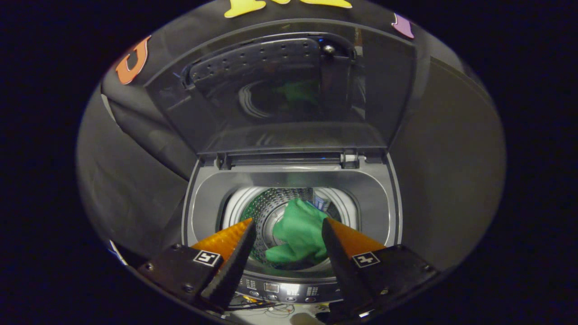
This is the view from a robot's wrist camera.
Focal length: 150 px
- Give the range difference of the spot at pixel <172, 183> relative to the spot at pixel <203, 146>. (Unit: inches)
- approx. 18.6 inches
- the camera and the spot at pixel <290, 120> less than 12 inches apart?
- yes
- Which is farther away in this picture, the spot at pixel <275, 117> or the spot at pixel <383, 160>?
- the spot at pixel <383, 160>
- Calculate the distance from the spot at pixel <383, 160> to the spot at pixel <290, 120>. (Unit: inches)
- approx. 6.5 inches
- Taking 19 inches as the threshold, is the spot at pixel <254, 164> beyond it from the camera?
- no
